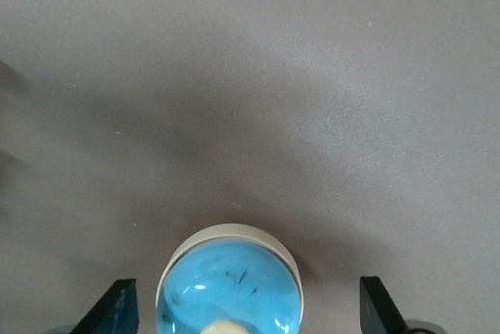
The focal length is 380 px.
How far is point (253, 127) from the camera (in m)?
0.166
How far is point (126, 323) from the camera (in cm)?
13.8
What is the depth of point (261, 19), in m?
0.162
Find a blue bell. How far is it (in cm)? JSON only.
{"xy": [230, 302], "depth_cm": 13.6}
